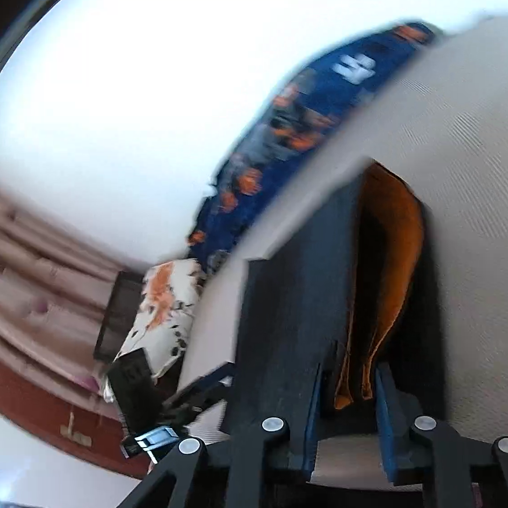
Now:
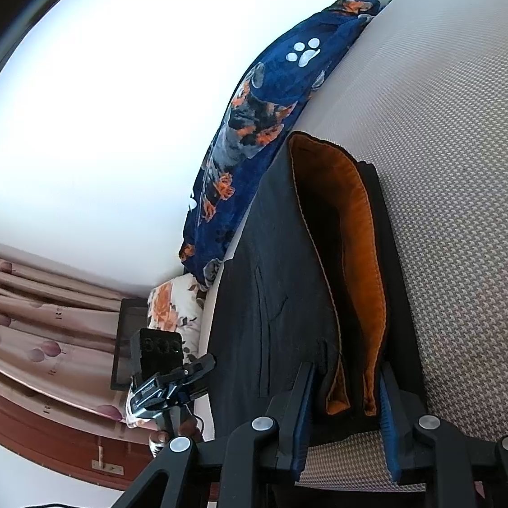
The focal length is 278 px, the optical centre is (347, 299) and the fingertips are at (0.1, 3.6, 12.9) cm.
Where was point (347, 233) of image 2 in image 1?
[393, 258]
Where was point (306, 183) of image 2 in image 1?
[367, 206]
